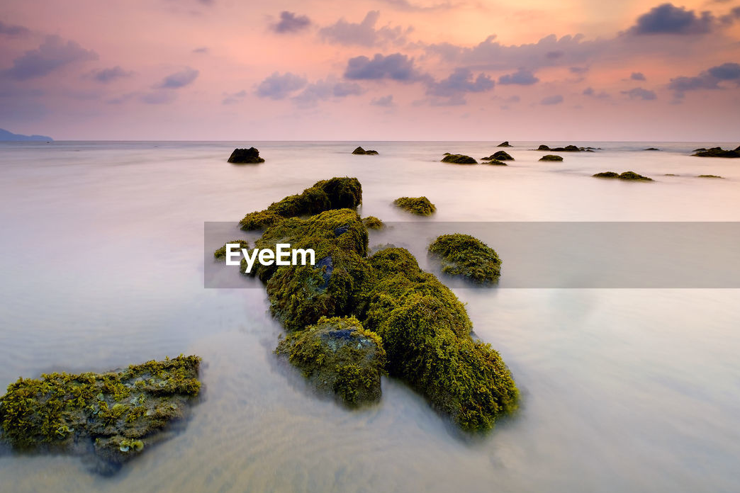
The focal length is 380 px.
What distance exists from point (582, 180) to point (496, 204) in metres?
11.4

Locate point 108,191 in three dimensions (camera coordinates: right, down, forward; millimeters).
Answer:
(-10376, -2179, 14232)

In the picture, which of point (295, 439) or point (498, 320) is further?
point (498, 320)

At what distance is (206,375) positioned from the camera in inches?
137

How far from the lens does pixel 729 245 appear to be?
28.7ft

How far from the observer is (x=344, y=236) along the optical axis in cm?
566

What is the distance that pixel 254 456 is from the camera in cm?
268

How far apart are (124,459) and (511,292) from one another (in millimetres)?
5072

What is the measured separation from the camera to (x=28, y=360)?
11.4 feet

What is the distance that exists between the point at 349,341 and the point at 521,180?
20162mm

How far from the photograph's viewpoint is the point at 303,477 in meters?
2.55

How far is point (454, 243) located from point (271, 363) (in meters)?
4.07

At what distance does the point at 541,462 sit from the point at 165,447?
273cm

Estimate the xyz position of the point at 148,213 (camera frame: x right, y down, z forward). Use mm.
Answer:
(-6328, -939, 10304)

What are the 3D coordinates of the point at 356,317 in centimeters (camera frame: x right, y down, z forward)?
(-16, 80, 424)

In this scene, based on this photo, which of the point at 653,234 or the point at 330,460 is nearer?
the point at 330,460

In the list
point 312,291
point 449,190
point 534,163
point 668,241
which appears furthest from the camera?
point 534,163

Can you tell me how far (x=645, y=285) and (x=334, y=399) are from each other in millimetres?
5457

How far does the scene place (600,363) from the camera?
13.3ft

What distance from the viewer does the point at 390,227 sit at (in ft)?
31.7

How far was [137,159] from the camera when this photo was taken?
3409 centimetres

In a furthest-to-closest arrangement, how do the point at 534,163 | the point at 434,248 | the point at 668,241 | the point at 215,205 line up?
the point at 534,163 > the point at 215,205 > the point at 668,241 > the point at 434,248

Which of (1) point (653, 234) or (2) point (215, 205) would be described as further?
(2) point (215, 205)
